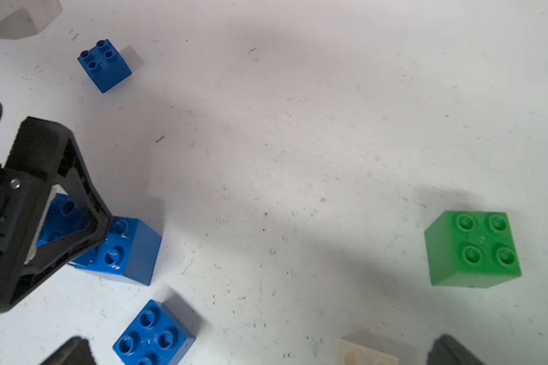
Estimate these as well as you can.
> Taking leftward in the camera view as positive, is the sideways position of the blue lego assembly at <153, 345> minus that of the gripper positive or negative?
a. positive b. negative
a.
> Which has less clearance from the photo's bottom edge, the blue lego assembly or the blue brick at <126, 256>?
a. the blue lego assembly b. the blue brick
a.
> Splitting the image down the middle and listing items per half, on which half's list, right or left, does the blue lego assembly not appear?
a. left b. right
b.
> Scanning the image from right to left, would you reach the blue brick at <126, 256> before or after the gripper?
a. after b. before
a.
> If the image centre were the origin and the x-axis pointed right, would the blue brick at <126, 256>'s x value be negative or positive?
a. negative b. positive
a.
